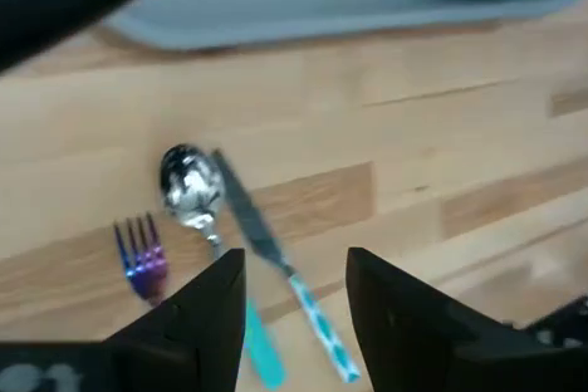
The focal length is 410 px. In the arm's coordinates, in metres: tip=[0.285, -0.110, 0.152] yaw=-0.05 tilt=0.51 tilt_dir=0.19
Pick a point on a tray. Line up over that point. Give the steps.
Tray: at (224, 5)
Spot straight below the gripper: (145, 165)
Gap right in the image ≈ 0.053 m
Gap up in the image ≈ 0.103 m
Image right, in the arm's axes = (cos(yaw), sin(yaw)) = (cos(-0.05), sin(-0.05)) = (0.999, -0.050)
Image up, in the arm's axes = (-sin(yaw), cos(yaw)) = (0.050, 0.999)
Move = gap right · image right + gap up · image up = 0.053 · (0.999, -0.050) + 0.103 · (0.050, 0.999) = (0.058, 0.100) m
Goal = tip + move = (0.285, -0.110) + (0.058, 0.100) = (0.343, -0.010) m
Length of the move = √(0.058² + 0.100²) = 0.116 m
Lined up to begin with (within 0.02 m)? 0.116 ≥ 0.02, so no
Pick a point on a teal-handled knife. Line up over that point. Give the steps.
Teal-handled knife: at (251, 221)
Spot straight below the gripper: (145, 165)
Gap right in the image ≈ 0.083 m
Gap up in the image ≈ -0.053 m
Image right, in the arm's axes = (cos(yaw), sin(yaw)) = (cos(-0.05), sin(-0.05)) = (0.999, -0.050)
Image up, in the arm's axes = (-sin(yaw), cos(yaw)) = (0.050, 0.999)
Move = gap right · image right + gap up · image up = 0.083 · (0.999, -0.050) + (-0.053) · (0.050, 0.999) = (0.080, -0.057) m
Goal = tip + move = (0.285, -0.110) + (0.080, -0.057) = (0.365, -0.167) m
Length of the move = √(0.080² + (-0.057)²) = 0.098 m
Lined up to begin with (within 0.02 m)? 0.098 ≥ 0.02, so no
